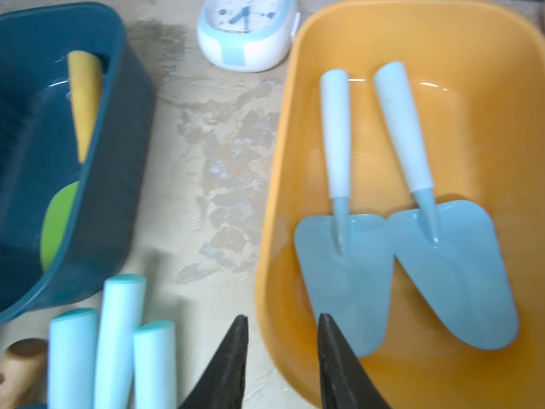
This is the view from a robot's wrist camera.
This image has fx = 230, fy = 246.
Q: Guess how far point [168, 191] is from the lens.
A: 219 mm
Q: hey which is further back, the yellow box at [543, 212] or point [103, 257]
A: point [103, 257]
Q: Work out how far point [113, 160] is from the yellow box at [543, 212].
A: 287 mm
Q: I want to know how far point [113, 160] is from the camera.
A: 181 mm
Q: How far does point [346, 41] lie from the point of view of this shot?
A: 192 mm
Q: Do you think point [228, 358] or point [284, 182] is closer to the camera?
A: point [228, 358]
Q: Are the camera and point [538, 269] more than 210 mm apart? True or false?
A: false
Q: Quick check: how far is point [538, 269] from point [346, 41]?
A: 199 mm
